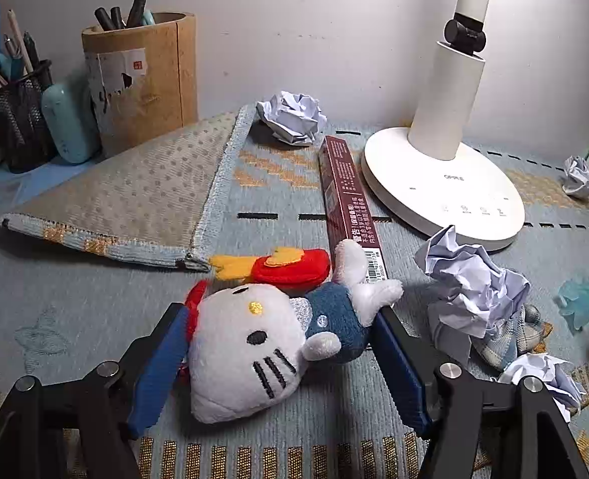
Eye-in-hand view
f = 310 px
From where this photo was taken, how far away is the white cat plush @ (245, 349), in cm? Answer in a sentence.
The white cat plush @ (245, 349) appears at a camera distance of 10 centimetres.
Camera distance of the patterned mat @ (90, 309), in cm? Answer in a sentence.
The patterned mat @ (90, 309) has a depth from the camera of 14 centimetres.
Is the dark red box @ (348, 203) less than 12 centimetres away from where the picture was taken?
No.
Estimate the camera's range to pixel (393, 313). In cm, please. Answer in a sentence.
The camera is separated from pixel (393, 313) by 11 centimetres.
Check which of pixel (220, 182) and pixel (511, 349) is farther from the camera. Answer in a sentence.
Of pixel (220, 182) and pixel (511, 349), the more remote from the camera is pixel (220, 182).
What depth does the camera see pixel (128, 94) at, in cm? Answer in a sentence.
The depth of pixel (128, 94) is 18 centimetres.
